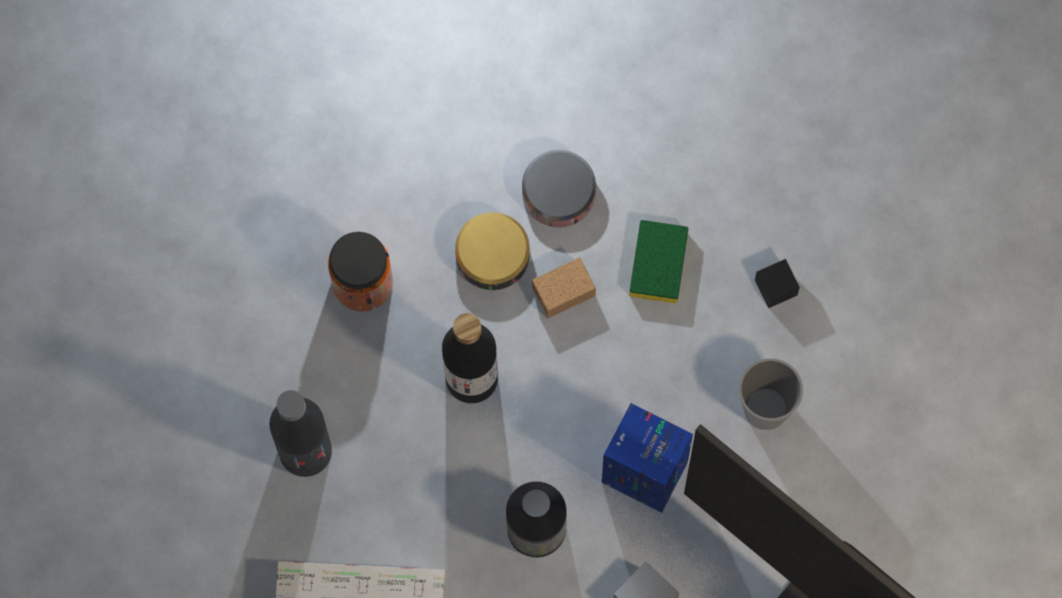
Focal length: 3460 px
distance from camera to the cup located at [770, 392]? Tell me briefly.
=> Looks like 3.91 metres.
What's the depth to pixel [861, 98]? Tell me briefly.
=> Its depth is about 4.01 metres.
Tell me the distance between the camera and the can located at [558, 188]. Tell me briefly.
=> Around 3.94 metres.
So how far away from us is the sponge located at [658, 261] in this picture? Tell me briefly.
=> Roughly 3.93 metres.
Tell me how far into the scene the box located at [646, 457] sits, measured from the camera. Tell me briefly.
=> 3.75 metres.
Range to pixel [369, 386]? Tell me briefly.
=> Around 3.92 metres.
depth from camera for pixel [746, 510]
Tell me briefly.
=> Roughly 3.65 metres.
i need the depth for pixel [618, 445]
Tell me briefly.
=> It's about 3.75 metres away.
